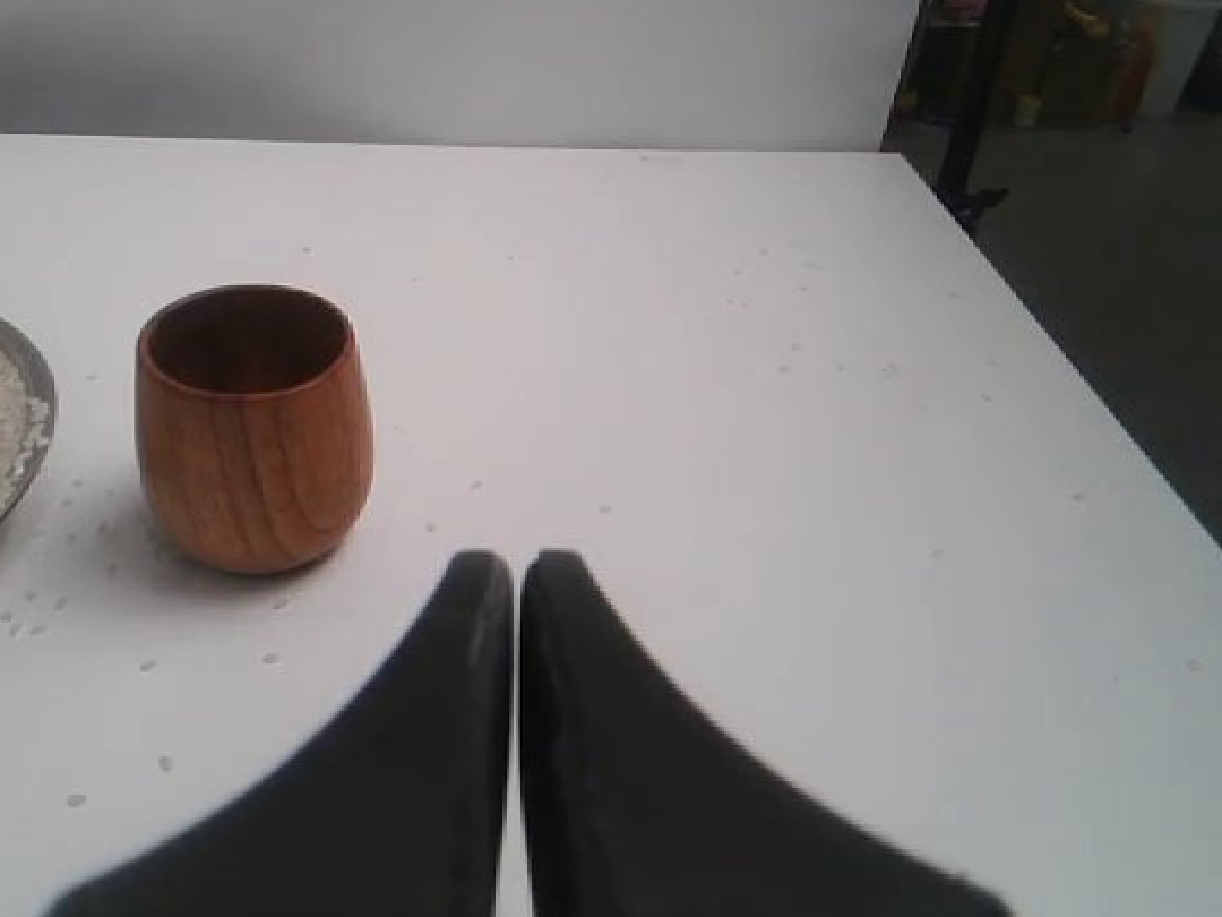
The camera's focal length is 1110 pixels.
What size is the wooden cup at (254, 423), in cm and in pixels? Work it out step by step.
True span ≈ 9.3 cm
Edge pixels: (254, 286), (254, 571)
Span in the image = 571 - 286 = 285 px
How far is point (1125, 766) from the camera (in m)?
0.32
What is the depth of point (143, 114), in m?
0.72
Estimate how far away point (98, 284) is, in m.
0.53
